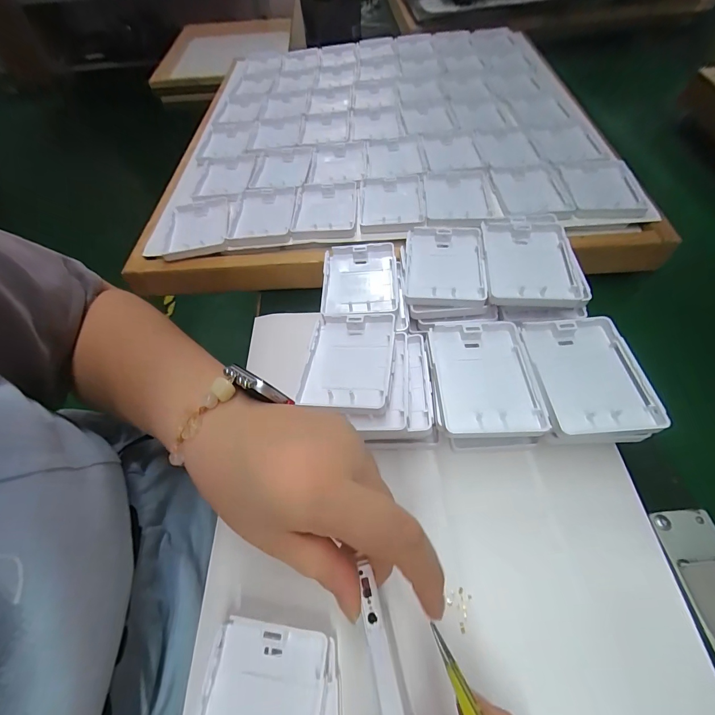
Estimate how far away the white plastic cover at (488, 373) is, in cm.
24.3
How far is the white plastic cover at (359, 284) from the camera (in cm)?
31.9
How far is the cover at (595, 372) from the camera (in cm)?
23.9
